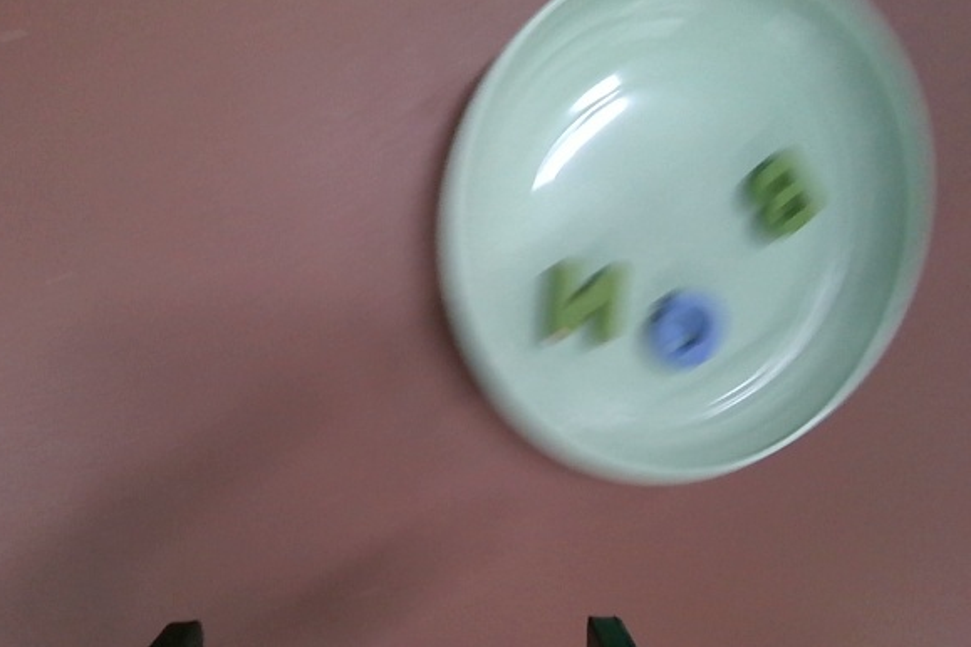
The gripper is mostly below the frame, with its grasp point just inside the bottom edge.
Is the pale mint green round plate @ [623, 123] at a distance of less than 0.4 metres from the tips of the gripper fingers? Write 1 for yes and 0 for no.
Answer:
1
